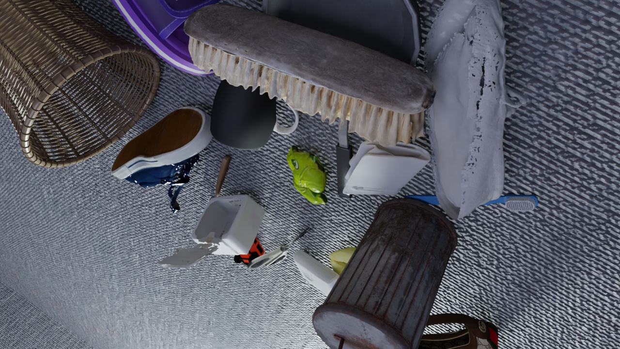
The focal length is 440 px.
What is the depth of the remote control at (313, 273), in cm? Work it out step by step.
Edges: (293, 254), (334, 285)
Physical size across the view ≈ 8.9 cm
Size in pixels = √((334 − 293)² + (285 − 254)²) = 51 px
Distance from the camera = focal length × physical size ÷ size in pixels = 440 × 8.9 ÷ 51 = 76.8 cm
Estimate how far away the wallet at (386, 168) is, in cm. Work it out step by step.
Edges: (350, 160), (428, 162)
Physical size across the view ≈ 9.8 cm
Size in pixels = √((428 − 350)² + (162 − 160)²) = 78 px
Distance from the camera = focal length × physical size ÷ size in pixels = 440 × 9.8 ÷ 78 = 55.3 cm
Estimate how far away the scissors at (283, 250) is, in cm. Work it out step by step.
Edges: (247, 266), (313, 228)
Physical size across the view ≈ 13.6 cm
Size in pixels = √((313 − 247)² + (266 − 228)²) = 76 px
Distance from the camera = focal length × physical size ÷ size in pixels = 440 × 13.6 ÷ 76 = 78.7 cm
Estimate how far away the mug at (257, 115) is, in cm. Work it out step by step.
Edges: (210, 115), (298, 115)
Physical size across the view ≈ 11.8 cm
Size in pixels = 298 − 210 = 88 px
Distance from the camera = focal length × physical size ÷ size in pixels = 440 × 11.8 ÷ 88 = 59.0 cm
